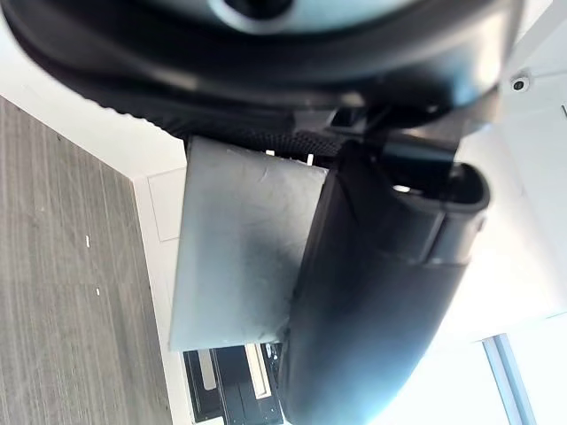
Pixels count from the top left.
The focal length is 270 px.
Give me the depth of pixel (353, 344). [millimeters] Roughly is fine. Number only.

63

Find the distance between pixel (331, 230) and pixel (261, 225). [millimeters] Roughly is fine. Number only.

30

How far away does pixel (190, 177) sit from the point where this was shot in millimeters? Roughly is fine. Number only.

79

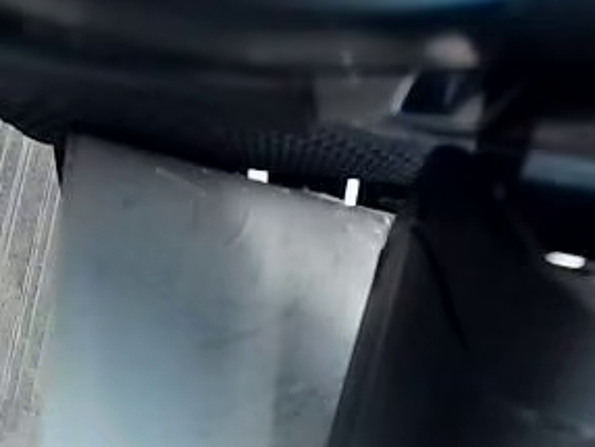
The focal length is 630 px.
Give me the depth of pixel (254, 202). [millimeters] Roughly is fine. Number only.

88

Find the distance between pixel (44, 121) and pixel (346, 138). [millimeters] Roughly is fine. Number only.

35

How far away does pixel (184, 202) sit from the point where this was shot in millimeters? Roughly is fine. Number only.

85

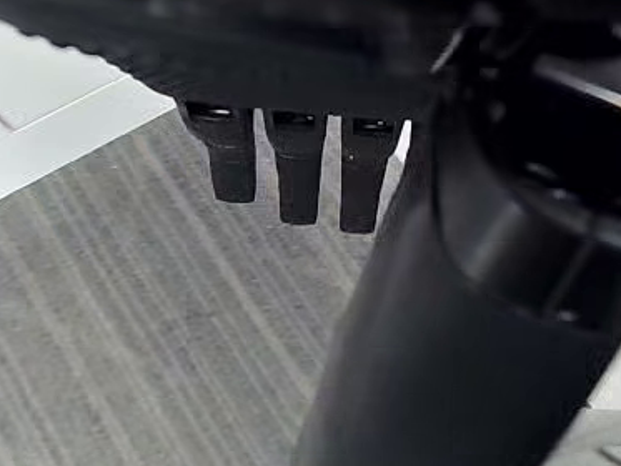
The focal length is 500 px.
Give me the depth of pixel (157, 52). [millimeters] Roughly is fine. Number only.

66

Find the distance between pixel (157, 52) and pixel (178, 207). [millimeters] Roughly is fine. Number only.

628

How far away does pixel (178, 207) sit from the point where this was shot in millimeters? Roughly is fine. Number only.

676

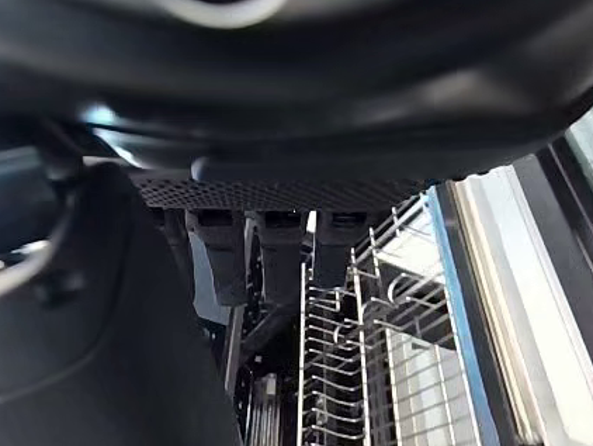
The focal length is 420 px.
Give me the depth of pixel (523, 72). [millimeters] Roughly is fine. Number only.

57

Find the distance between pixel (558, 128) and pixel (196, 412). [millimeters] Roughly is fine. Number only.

69

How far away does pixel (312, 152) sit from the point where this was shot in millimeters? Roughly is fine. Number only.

62

